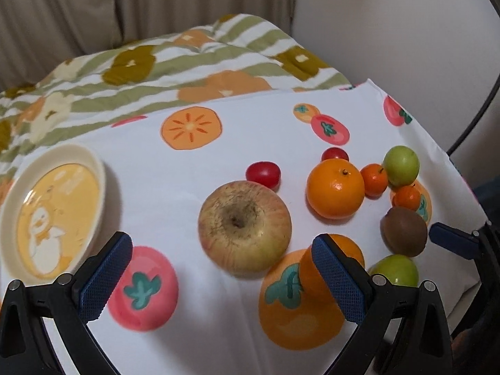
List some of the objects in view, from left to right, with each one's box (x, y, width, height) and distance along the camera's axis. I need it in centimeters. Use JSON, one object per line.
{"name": "red cherry tomato", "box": [108, 246, 70, 85], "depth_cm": 15.9}
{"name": "orange fruit", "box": [161, 107, 61, 43], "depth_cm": 27.9}
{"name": "red cherry tomato", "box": [245, 161, 36, 29], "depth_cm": 20.6}
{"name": "orange fruit", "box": [258, 250, 87, 100], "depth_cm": 14.5}
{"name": "orange fruit", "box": [293, 103, 27, 20], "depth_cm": 29.3}
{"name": "orange fruit", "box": [299, 234, 66, 69], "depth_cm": 13.5}
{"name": "orange fruit", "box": [306, 159, 59, 60], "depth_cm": 16.8}
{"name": "red cherry tomato", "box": [310, 115, 40, 31], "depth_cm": 27.2}
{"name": "red cherry tomato", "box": [321, 147, 28, 14], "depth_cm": 21.8}
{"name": "orange fruit", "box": [360, 163, 28, 35], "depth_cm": 19.2}
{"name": "red cherry tomato", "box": [383, 96, 22, 30], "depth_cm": 27.3}

